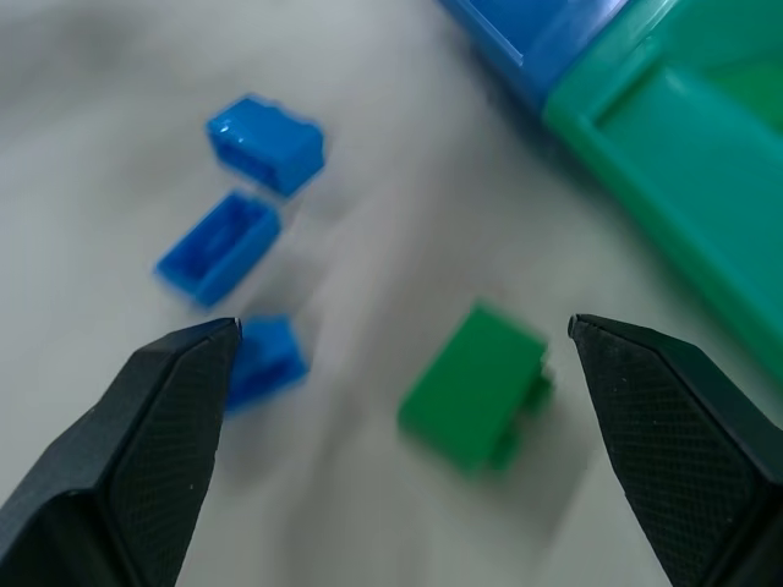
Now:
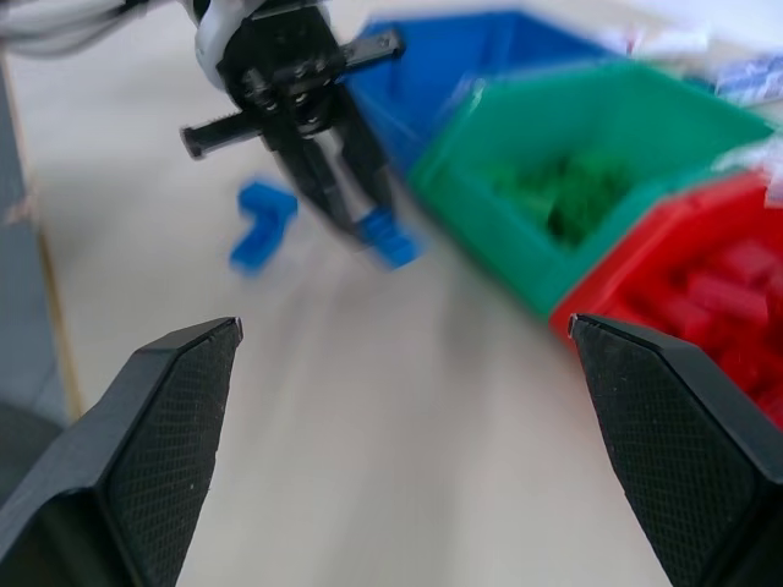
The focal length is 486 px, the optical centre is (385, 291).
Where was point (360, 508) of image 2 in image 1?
out of view
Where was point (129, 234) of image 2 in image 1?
[22, 195]
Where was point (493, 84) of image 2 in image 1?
out of view
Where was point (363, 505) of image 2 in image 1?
out of view
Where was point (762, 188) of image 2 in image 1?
out of view
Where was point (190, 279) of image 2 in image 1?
[98, 296]
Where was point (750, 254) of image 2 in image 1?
out of view
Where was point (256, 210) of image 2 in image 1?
[232, 158]
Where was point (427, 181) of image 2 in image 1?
[586, 105]
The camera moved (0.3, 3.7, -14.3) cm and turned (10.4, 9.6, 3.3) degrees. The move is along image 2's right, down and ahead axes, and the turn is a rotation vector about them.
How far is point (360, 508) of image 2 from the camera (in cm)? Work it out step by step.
Same point in image 1: out of view, so can't triangulate
Estimated depth ≈ 18.1 cm
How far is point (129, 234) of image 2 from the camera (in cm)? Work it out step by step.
Same point in image 1: (22, 195)
Lens distortion: small
Corrected for the turn = (22, 195) rotated by (-10.4, -9.6, -3.3) degrees = (-120, 303)
Disparity in x = -120 - 129 = -249 px
Pixels from centre = -120 - 385 = -505 px
Depth = (focal length × move right - pixels from centre × move ahead) / disparity = (486 × 0.3 - (-505) × (-14.3)) / (-249) = (145.8 - 7221.5) / (-249) = -7075.7 / (-249) = 28.4 cm
